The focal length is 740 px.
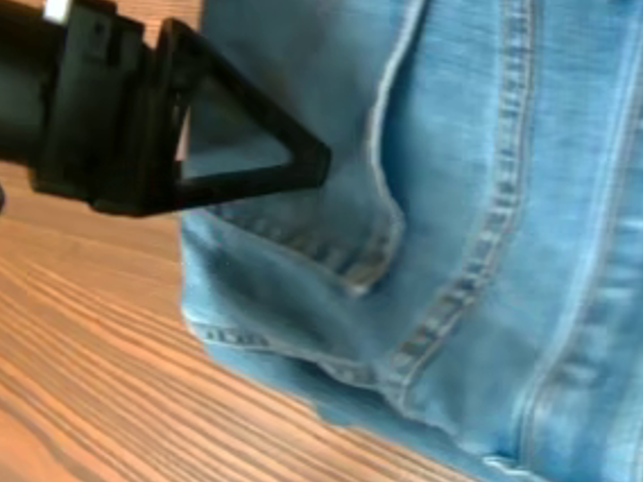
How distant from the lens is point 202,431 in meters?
0.389

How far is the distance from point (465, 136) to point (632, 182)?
0.067 meters

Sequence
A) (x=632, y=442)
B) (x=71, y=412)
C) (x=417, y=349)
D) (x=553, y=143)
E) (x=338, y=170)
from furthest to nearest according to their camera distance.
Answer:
1. (x=71, y=412)
2. (x=338, y=170)
3. (x=417, y=349)
4. (x=553, y=143)
5. (x=632, y=442)

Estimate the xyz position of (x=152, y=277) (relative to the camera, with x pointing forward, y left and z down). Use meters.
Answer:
(0.408, 0.090, 0.020)

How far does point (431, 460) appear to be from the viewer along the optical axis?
0.302m

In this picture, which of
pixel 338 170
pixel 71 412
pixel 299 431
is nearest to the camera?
pixel 338 170

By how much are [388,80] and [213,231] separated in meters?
0.102

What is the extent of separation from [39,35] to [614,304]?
20.9 centimetres

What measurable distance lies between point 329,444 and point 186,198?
0.143m

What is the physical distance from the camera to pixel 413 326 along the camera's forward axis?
11.45 inches

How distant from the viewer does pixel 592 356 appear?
0.248 m

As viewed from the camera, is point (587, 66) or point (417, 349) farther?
point (417, 349)

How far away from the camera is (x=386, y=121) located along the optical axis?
303 mm

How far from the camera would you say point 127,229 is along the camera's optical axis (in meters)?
0.418

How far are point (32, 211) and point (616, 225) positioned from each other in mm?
364

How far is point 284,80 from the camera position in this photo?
1.062 ft

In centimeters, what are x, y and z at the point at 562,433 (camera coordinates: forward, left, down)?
(25.3, -8.6, 6.9)

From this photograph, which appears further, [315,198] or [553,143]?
[315,198]

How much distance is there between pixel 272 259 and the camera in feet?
1.054

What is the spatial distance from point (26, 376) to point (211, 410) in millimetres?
174

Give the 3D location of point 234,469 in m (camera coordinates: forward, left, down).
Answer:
(0.376, 0.044, 0.117)

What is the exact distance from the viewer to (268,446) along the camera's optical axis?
36.0 centimetres

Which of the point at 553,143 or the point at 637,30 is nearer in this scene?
the point at 637,30
